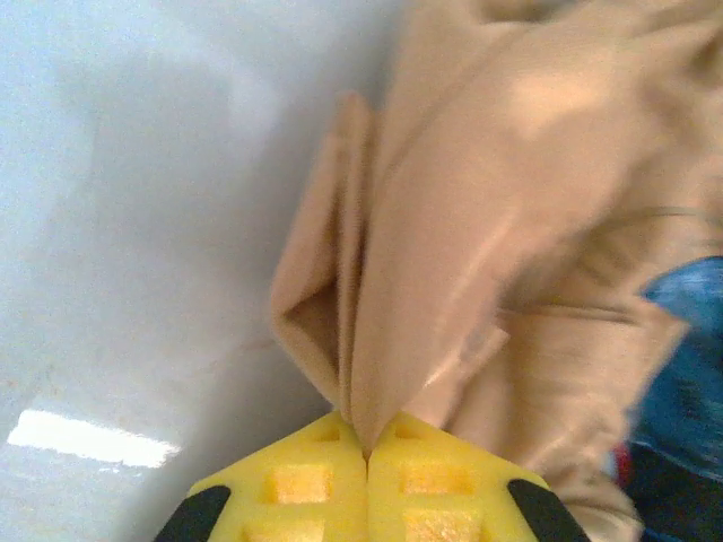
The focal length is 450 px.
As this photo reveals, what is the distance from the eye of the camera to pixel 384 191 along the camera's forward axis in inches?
3.99

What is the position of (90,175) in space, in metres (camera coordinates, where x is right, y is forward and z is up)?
(-0.058, 0.094, 0.020)

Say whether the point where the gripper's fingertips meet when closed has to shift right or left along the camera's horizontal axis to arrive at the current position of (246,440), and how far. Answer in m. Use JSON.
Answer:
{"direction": "left", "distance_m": 0.035}

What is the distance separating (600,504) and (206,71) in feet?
0.657

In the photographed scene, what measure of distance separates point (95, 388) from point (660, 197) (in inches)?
7.30

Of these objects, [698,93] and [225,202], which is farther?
[698,93]

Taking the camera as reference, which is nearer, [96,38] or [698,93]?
[96,38]

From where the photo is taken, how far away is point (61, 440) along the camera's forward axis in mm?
108

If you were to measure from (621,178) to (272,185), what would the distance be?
0.390 ft

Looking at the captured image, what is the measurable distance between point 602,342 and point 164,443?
14.0cm

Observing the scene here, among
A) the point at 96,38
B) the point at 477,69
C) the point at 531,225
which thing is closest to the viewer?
the point at 96,38

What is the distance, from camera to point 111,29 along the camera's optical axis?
88 mm

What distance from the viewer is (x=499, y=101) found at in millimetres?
112

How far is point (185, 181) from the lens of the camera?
0.101 meters

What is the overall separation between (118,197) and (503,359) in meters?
0.122

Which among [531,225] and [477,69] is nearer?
[477,69]

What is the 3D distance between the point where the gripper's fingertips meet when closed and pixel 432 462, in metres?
0.025

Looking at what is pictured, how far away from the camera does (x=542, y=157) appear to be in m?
0.127

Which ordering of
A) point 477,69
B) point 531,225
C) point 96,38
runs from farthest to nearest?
1. point 531,225
2. point 477,69
3. point 96,38

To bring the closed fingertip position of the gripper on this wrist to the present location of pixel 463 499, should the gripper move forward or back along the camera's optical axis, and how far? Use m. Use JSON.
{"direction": "back", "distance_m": 0.032}

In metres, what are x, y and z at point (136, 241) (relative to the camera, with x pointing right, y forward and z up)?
(-0.052, 0.101, 0.007)

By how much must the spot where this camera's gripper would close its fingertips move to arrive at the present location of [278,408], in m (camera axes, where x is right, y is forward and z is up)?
(-0.026, 0.036, -0.005)

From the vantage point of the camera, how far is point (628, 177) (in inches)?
6.02

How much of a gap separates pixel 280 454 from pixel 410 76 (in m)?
0.086

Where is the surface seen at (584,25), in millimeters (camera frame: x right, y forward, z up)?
(63, 124, 69)

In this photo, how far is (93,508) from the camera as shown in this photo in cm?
11.6

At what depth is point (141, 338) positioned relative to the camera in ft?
0.355
